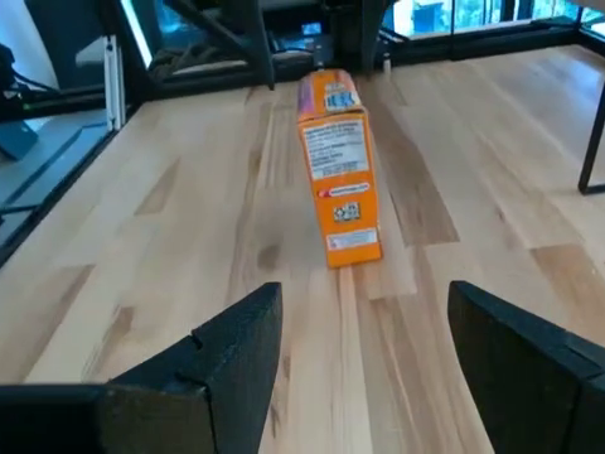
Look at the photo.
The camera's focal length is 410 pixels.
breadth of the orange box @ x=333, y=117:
4.0 cm
